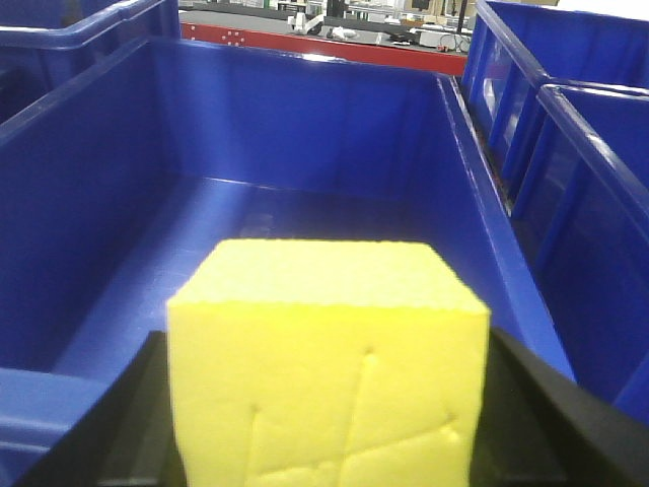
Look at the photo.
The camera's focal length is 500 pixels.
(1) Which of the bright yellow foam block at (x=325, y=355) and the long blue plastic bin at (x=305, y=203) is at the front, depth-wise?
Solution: the bright yellow foam block
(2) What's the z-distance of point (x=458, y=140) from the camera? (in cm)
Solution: around 43.2 centimeters
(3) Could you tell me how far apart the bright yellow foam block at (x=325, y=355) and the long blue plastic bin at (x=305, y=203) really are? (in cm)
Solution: around 55.5 centimeters
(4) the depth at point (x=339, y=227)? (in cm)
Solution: around 58.9 centimeters
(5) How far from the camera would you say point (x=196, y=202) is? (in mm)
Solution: around 612 millimeters
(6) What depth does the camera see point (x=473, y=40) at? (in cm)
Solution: around 89.4 centimeters
